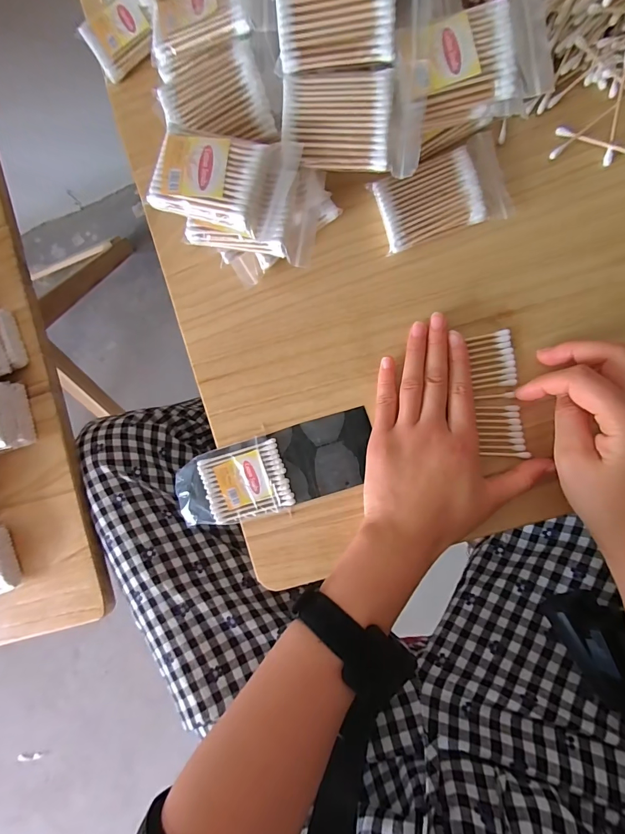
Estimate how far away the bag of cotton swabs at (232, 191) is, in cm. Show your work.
Opposite edges: (159, 154), (288, 196)
Actual size ≈ 8.9 cm
Size in pixels = sqrt((288 - 159)^2 + (196 - 154)^2) = 136 px
Focal length ≈ 380 px
Distance from the camera = focal length * actual size / size in pixels = 380 * 8.9 / 136 = 24.9 cm
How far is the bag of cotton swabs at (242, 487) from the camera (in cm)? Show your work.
Opposite edges: (177, 501), (286, 470)
Actual size ≈ 9.5 cm
Size in pixels = sqrt((286 - 177)^2 + (501 - 470)^2) = 113 px
Distance from the camera = focal length * actual size / size in pixels = 380 * 9.5 / 113 = 31.9 cm
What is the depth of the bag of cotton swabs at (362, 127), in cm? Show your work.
Opposite edges: (282, 120), (424, 120)
Actual size ≈ 9.2 cm
Size in pixels = 424 - 282 = 142 px
Distance from the camera = focal length * actual size / size in pixels = 380 * 9.2 / 142 = 24.6 cm
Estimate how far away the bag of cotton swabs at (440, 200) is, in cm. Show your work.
Opposite edges: (378, 213), (501, 171)
Actual size ≈ 9.8 cm
Size in pixels = sqrt((501 - 378)^2 + (213 - 171)^2) = 130 px
Distance from the camera = focal length * actual size / size in pixels = 380 * 9.8 / 130 = 28.6 cm
